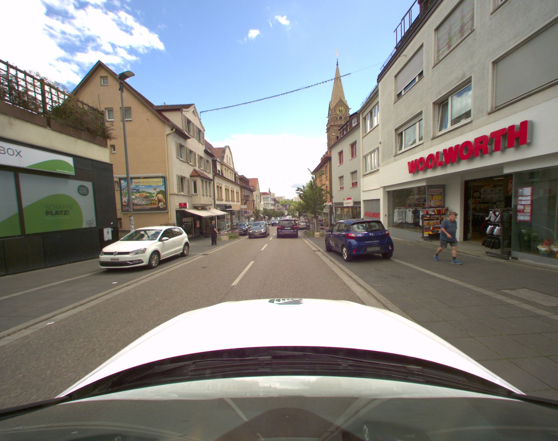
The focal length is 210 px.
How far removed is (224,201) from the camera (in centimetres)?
3160

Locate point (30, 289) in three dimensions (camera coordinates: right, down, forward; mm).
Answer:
(-6236, 1710, 5154)

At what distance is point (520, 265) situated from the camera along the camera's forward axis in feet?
17.7

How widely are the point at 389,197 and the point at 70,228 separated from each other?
54.0 ft

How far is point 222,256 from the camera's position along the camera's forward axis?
9576mm

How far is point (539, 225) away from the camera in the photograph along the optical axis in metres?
5.97

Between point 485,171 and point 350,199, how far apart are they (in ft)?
39.5

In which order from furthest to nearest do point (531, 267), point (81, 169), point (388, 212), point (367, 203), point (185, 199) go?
point (185, 199) > point (367, 203) > point (388, 212) > point (81, 169) > point (531, 267)

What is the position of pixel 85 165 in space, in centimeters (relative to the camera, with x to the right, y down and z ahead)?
(-878, -235, 930)

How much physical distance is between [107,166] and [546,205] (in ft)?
55.5

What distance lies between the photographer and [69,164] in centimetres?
845

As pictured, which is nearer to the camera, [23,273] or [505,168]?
[505,168]

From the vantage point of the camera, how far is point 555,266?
5.12 meters

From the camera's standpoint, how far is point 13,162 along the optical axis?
22.0ft

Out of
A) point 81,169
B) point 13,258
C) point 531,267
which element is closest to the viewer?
point 531,267

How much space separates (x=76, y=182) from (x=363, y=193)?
17795mm

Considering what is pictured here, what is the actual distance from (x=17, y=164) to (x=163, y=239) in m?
4.93

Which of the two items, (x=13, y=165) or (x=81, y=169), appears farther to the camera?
(x=81, y=169)

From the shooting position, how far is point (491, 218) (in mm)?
6572

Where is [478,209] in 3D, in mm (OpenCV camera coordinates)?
(10031, -505, 10691)

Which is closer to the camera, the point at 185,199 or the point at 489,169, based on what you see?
the point at 489,169

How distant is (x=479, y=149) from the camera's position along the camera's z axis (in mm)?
6578

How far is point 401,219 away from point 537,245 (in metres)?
6.98
